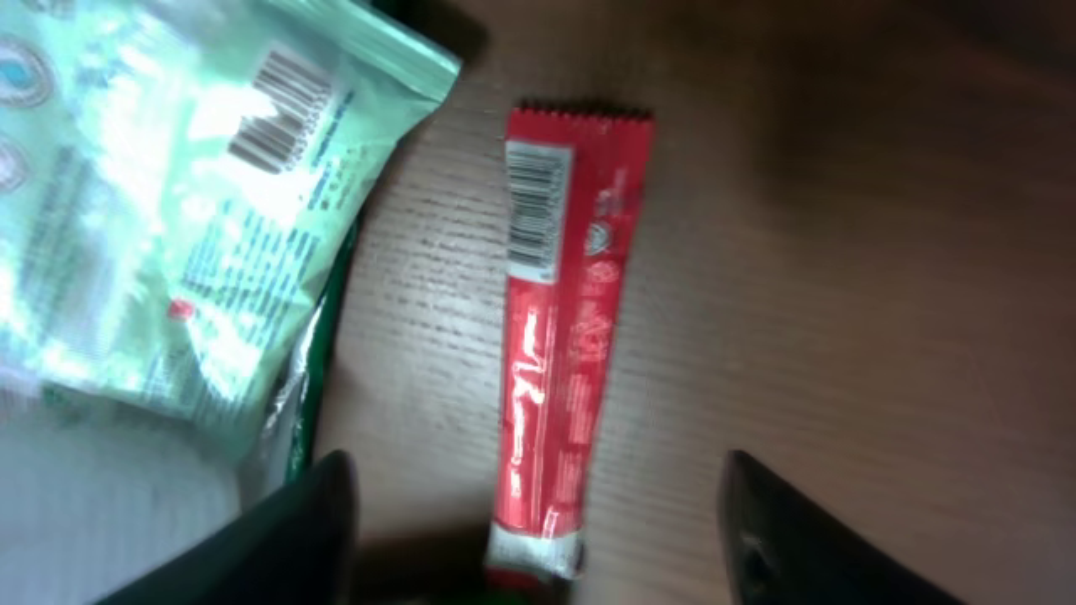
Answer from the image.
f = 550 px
Input: Which of the barcode located at (540, 165) or the green package located at (207, 116) is the shorter distance from the camera?
a. the green package
b. the barcode
Output: a.
Input: The barcode located at (540, 165) — how long is it?
a. 3.3 cm
b. 5.0 cm
Output: a.
Input: For a two-finger grasp, how wide is the barcode located at (540, 165)?
Output: 1.3 cm
Input: The packet located at (577, 153) is how far from the camera?
a. 30.9 cm
b. 12.8 cm
c. 48.0 cm
d. 19.8 cm
Output: b.
